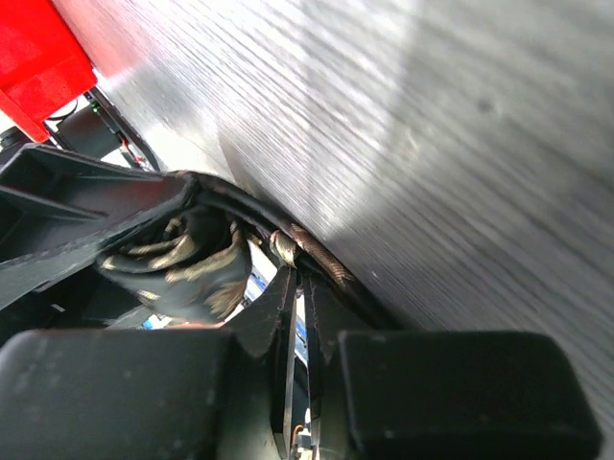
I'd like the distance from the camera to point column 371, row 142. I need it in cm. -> I'd estimate 6.3 centimetres.
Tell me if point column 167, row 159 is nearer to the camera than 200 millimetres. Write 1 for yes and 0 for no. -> 0
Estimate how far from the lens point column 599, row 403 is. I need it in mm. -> The depth is 31 millimetres.
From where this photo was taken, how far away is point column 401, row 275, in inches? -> Roughly 3.5 inches.
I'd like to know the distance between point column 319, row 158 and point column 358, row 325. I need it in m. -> Best guess: 0.039 metres.
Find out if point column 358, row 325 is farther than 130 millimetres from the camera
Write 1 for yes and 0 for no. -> 0
